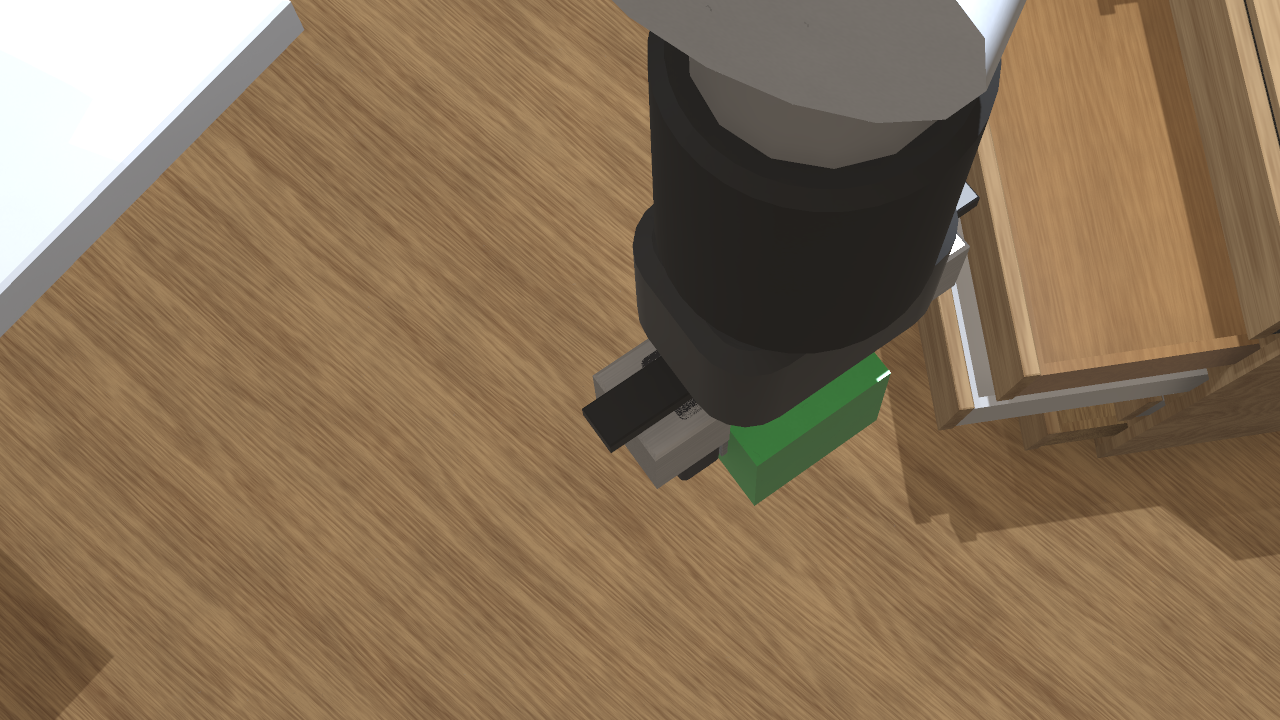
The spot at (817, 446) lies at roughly 47.0 cm from the camera.
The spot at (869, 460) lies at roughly 153.8 cm from the camera.
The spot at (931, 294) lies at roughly 39.4 cm from the camera.
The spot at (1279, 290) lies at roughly 106.1 cm from the camera.
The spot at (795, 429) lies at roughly 44.5 cm from the camera.
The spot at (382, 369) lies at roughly 155.6 cm from the camera.
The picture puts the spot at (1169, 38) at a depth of 127.9 cm.
